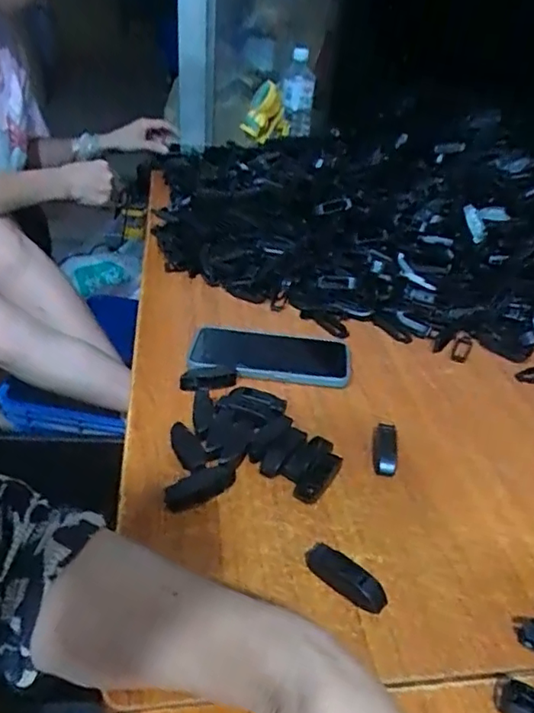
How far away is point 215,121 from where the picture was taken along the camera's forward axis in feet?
4.058

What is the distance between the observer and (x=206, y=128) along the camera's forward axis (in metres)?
1.246

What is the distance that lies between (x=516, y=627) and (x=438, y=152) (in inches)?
31.76

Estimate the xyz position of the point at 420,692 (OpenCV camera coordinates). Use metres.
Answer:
(0.088, 0.192, 0.327)

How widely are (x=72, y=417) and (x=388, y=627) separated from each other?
0.717 m

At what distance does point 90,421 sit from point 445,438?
623mm

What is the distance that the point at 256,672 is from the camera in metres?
0.259

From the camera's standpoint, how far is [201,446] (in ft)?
1.546

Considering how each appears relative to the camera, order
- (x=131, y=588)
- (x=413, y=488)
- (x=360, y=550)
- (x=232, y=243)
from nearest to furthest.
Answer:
1. (x=131, y=588)
2. (x=360, y=550)
3. (x=413, y=488)
4. (x=232, y=243)

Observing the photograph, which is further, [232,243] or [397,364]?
[232,243]

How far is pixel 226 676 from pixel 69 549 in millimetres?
114

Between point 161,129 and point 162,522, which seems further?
point 161,129

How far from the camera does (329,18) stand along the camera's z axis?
4.089 ft

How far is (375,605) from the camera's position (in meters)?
0.362

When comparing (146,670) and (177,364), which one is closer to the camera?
(146,670)

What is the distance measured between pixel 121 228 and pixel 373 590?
184.3cm

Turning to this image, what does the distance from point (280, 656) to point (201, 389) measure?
30.8 cm

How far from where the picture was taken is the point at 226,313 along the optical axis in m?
0.671

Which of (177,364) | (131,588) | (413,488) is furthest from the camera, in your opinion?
(177,364)

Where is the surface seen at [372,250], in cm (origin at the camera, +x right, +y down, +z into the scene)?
(13.3, -13.3, 71.9)

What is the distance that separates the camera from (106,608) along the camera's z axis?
0.978 feet

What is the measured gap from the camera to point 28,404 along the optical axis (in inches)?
37.96

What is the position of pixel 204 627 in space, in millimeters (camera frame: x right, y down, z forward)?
(-31, 132, 279)
